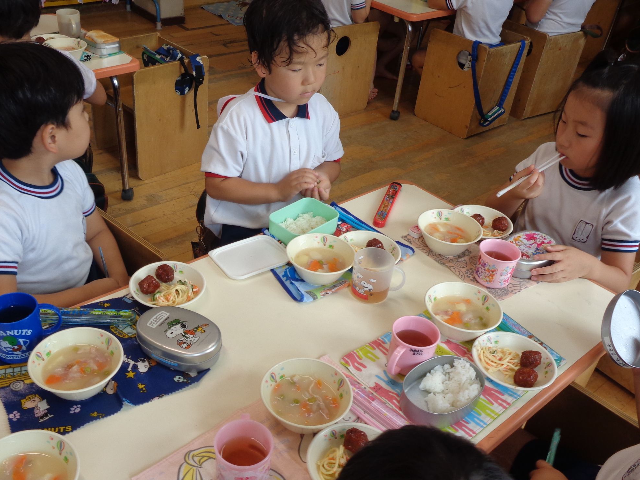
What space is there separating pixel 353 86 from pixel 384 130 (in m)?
0.39

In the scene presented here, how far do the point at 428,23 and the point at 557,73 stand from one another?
1216mm

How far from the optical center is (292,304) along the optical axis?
1.30 m

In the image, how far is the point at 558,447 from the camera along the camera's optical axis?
1.45 metres

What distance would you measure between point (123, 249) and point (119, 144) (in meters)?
1.34

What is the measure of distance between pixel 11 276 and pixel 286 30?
37.2 inches

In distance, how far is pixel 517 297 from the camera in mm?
1423

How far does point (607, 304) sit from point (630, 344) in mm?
161

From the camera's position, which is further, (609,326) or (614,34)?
(614,34)

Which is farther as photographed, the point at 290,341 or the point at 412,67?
the point at 412,67

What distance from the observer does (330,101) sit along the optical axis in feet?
12.8

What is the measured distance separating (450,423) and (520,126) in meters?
3.70

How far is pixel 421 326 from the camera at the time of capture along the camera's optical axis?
3.94 feet

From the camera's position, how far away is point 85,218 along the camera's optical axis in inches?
63.0

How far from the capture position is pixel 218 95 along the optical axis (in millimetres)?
4052

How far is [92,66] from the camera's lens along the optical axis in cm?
253

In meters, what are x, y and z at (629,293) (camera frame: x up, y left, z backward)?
(-0.12, -0.70, -1.32)

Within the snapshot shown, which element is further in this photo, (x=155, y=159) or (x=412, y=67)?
(x=412, y=67)

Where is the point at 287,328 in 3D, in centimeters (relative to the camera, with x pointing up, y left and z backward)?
(-20, 7, -123)

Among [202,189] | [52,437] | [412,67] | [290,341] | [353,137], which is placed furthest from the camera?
[412,67]

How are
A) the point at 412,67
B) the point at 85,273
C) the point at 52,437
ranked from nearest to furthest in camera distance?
the point at 52,437 → the point at 85,273 → the point at 412,67

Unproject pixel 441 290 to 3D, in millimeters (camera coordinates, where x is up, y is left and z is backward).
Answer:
(-120, -286, -1352)

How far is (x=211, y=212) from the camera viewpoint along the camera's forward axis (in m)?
1.85
